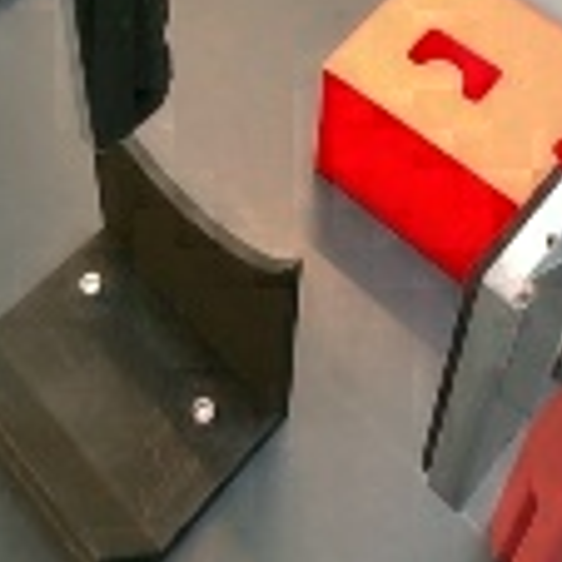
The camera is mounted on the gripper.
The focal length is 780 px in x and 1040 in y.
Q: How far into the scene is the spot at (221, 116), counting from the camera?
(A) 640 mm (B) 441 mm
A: B
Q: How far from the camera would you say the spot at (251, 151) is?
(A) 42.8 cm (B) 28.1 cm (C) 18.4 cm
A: A
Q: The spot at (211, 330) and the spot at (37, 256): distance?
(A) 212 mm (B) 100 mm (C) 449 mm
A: B
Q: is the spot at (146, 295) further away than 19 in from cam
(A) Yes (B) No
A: B
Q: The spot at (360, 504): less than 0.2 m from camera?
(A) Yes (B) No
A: B
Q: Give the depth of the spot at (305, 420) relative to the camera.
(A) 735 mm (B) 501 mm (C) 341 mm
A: C
